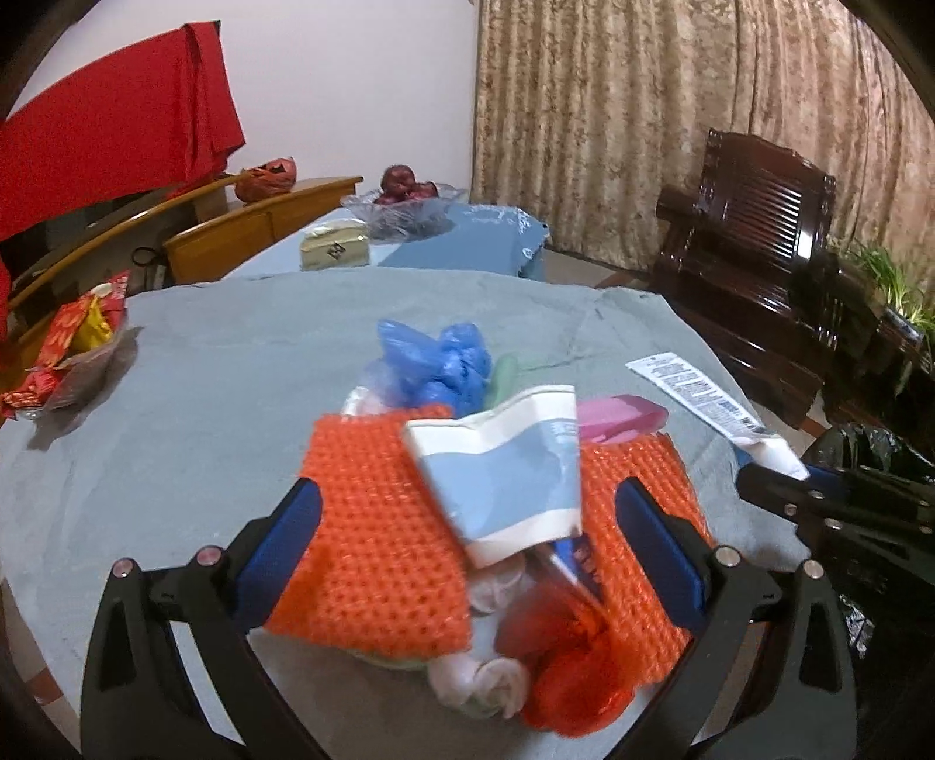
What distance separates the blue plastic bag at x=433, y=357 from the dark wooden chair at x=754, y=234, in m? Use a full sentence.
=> Taking depth into account, the blue plastic bag and the dark wooden chair are 1.765 m apart.
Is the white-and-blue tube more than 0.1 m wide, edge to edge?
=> no
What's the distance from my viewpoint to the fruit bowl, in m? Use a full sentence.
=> In this image, the depth of the fruit bowl is roughly 0.656 m.
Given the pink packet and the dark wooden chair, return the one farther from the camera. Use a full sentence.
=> Given the pink packet and the dark wooden chair, the farther one from the lens is the dark wooden chair.
